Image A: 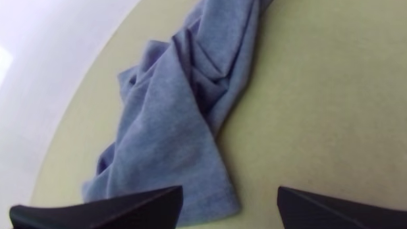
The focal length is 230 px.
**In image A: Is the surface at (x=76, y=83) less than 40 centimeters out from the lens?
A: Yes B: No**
B

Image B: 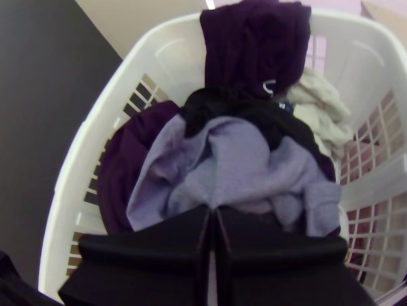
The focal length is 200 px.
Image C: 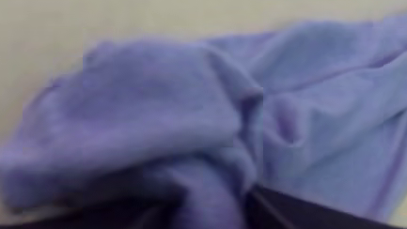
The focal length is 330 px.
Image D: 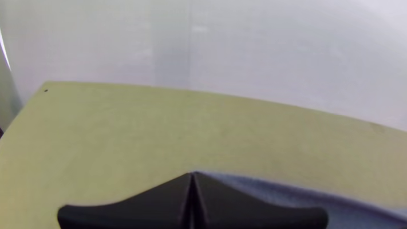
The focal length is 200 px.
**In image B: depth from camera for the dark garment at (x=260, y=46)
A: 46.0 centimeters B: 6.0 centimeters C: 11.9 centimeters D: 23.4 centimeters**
D

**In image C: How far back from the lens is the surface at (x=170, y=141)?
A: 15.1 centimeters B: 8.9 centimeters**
B

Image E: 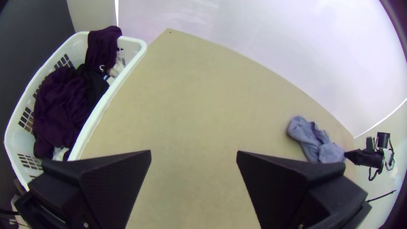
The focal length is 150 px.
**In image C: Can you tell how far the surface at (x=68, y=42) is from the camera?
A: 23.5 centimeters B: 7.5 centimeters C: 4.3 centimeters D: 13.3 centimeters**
D

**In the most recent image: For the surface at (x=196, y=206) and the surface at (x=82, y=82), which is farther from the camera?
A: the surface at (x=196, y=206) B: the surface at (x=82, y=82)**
B

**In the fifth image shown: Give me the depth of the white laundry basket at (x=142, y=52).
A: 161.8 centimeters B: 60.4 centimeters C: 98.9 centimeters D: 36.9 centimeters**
D

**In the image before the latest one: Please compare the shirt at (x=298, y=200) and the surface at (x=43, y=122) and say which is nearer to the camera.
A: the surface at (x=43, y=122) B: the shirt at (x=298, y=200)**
B

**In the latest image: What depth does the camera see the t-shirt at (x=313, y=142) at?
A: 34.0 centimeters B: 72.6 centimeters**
A

